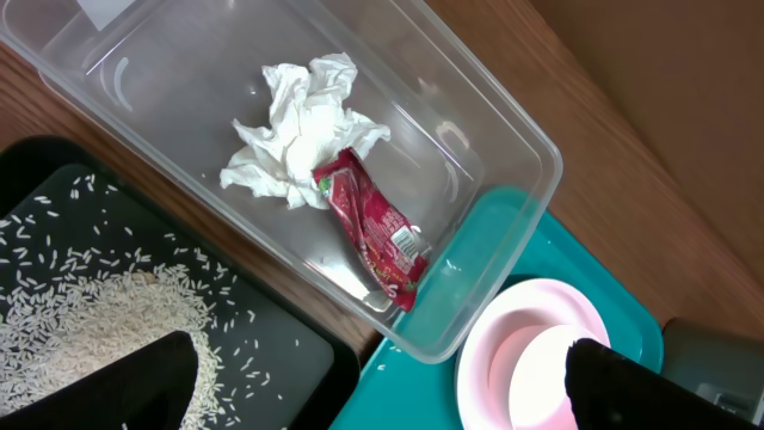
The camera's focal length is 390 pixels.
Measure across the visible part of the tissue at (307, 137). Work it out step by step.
Actual size: about 12.3 cm
Edge pixels: (287, 202), (335, 54)
Size in the image = sqrt((335 - 287)^2 + (202 - 54)^2) = 156 px
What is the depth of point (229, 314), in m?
0.30
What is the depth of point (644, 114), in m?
0.45
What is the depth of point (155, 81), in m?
0.29
